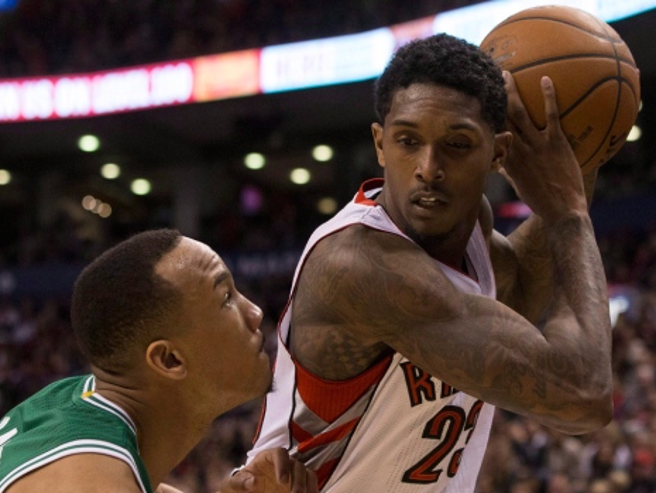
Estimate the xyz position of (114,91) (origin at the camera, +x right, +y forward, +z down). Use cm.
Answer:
(-366, 1801, -267)

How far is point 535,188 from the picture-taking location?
281 centimetres

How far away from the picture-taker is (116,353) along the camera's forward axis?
7.85ft

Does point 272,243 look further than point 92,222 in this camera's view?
No

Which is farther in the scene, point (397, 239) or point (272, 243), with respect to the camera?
point (272, 243)

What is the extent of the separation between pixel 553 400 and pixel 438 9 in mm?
13379

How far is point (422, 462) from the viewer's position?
2.80 metres

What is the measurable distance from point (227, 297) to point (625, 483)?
236 inches

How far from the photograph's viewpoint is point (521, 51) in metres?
2.89

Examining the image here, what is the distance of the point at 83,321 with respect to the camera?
2381 millimetres

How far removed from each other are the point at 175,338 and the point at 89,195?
72.2 feet

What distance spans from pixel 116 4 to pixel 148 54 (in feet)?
7.44

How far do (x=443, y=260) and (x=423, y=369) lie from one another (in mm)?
415

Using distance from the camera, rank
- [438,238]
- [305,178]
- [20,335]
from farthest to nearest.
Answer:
[305,178] > [20,335] > [438,238]

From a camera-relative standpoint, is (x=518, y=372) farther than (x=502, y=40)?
No

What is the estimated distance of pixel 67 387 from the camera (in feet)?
8.22

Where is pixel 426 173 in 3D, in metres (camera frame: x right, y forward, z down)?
(0.24, 2.55, -0.18)

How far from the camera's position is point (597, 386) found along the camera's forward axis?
248 centimetres

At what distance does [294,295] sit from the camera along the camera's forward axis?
278 cm

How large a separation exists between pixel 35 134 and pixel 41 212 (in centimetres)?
256

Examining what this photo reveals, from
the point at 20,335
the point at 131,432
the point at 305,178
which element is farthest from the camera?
the point at 305,178

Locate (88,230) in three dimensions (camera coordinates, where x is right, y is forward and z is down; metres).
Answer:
(-5.33, 23.25, -0.34)

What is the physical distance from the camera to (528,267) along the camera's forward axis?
10.9 ft
